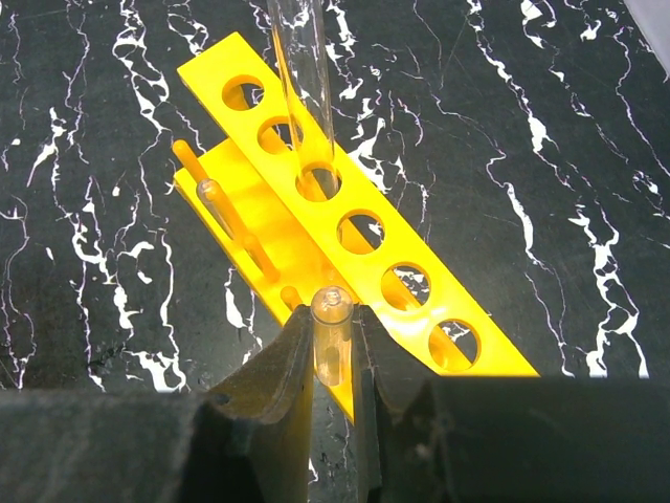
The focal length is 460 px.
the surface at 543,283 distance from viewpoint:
0.286 m.
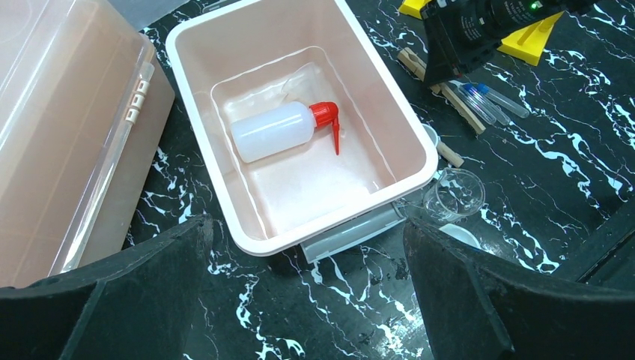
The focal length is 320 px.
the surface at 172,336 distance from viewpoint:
0.108 m.
